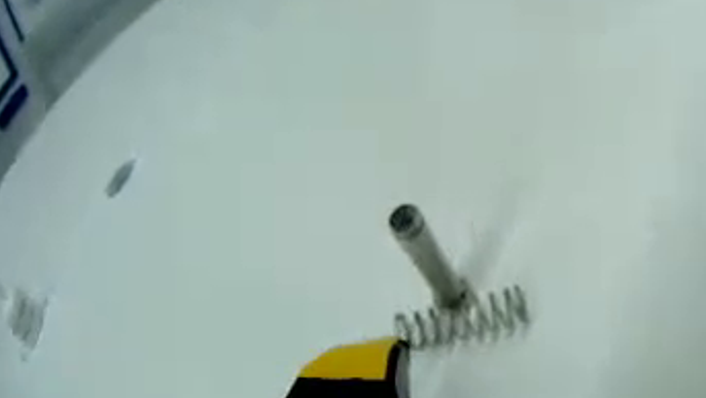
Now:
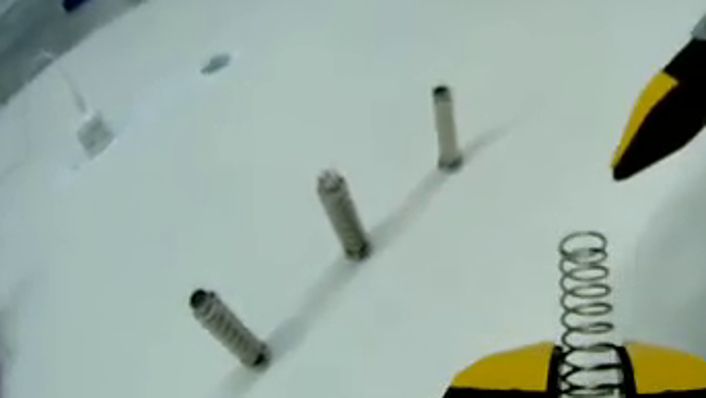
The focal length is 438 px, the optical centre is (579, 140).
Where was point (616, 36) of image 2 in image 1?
[617, 8]
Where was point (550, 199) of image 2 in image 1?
[633, 323]
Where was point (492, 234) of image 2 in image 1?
out of view
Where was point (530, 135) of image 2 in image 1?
[561, 211]
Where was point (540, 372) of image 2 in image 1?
on the gripper
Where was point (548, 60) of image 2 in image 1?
[542, 68]
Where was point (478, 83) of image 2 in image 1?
[453, 133]
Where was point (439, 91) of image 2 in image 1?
[405, 220]
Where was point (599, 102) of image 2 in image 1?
[640, 121]
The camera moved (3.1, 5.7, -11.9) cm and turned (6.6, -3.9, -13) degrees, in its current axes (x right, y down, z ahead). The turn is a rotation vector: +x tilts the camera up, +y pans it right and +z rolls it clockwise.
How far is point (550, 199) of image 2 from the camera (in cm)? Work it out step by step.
Match in image 1: (633, 323)
Lens distortion: too large to triangulate
Depth by eye ~ 26.8 cm
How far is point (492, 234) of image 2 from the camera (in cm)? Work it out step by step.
Match in image 1: out of view, so can't triangulate
Depth by eye ~ 24.3 cm
